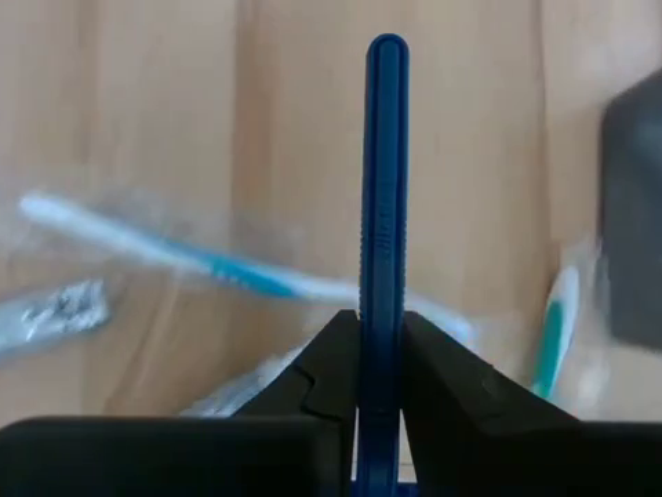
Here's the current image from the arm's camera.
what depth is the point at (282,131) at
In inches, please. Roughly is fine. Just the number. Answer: 7
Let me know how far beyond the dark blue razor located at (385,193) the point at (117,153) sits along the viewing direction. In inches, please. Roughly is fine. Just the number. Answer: 2
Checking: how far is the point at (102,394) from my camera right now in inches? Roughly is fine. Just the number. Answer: 6
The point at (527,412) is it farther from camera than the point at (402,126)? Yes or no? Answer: no
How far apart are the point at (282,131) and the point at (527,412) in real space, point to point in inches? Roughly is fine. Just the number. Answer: 5
